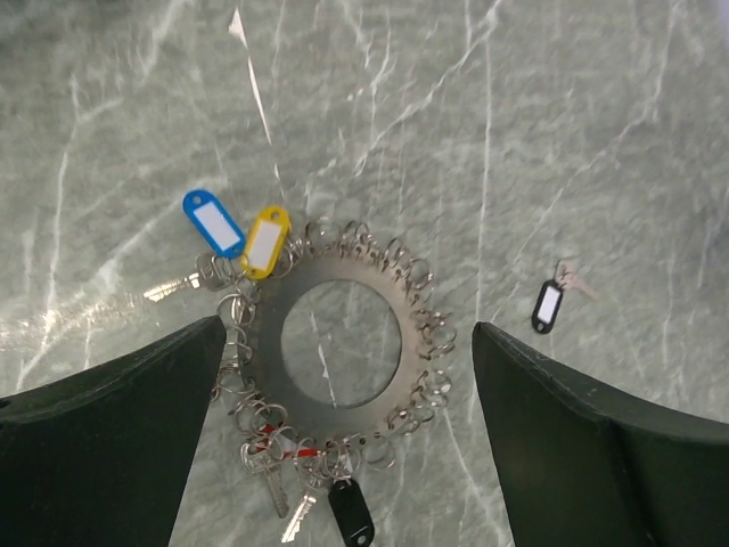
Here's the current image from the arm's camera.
1. From the viewpoint of someone looking back toward the camera, is the blue-tagged key at (206, 211) left of the black-tagged key at (350, 509)?
no
2. In a horizontally flipped print of this photo, which half, left or right, should you tell a friend to check for the blue-tagged key at (206, 211)?
right
